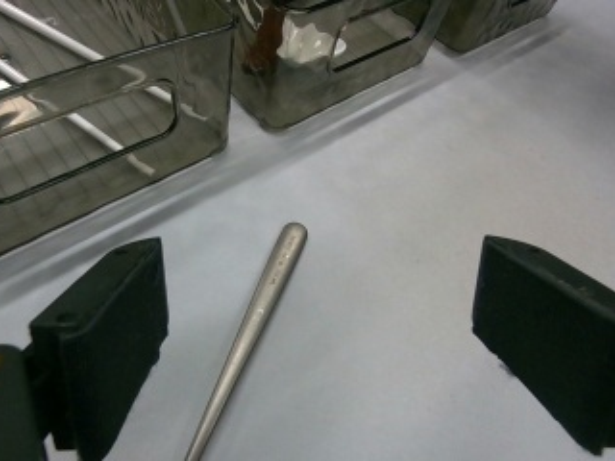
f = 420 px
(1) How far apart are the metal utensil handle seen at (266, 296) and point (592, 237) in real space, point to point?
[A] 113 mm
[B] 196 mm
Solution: B
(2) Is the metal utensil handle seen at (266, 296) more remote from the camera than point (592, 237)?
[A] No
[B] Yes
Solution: A
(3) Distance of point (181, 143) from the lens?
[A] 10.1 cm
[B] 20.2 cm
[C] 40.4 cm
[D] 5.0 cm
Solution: B
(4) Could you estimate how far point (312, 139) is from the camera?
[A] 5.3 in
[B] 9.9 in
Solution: B
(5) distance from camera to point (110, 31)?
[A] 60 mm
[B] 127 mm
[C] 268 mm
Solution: C
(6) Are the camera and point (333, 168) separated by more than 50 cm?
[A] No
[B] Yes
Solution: A
